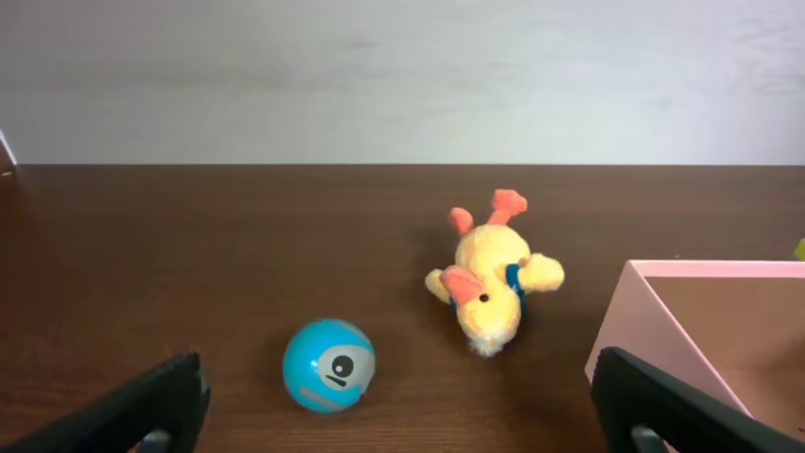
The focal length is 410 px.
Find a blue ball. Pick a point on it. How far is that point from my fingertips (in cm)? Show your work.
Where the fingertips would meet: at (400, 372), depth: about 9.5 cm
Blue ball: at (328, 363), depth: about 24.0 cm
Ahead = object depth - fingertip depth = 24.0 - 9.5 = 14.5 cm
Right of the fingertips: about -4.3 cm
Down from the fingertips: about 4.6 cm
Distance = sqrt(ahead^2 + right^2 + down^2) = sqrt(14.5^2 + (-4.3)^2 + 4.6^2) = 15.8 cm
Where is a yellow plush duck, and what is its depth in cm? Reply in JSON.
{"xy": [498, 272], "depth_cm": 32.7}
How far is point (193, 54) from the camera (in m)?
0.530
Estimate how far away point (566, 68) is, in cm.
56.4
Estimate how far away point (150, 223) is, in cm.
46.2
